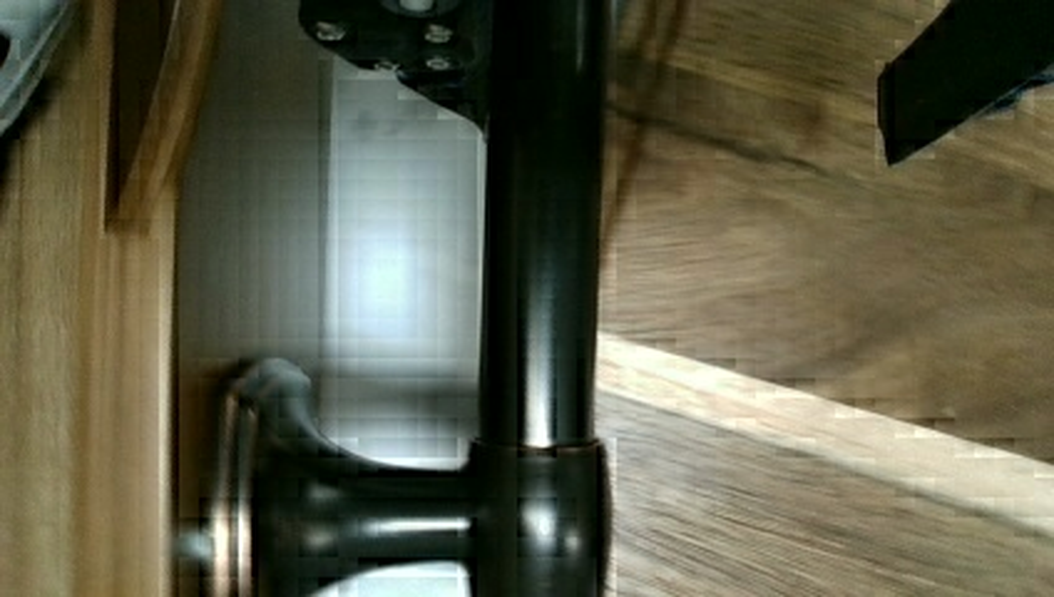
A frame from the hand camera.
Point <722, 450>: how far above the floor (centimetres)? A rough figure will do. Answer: 0
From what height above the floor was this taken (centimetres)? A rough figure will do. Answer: 20
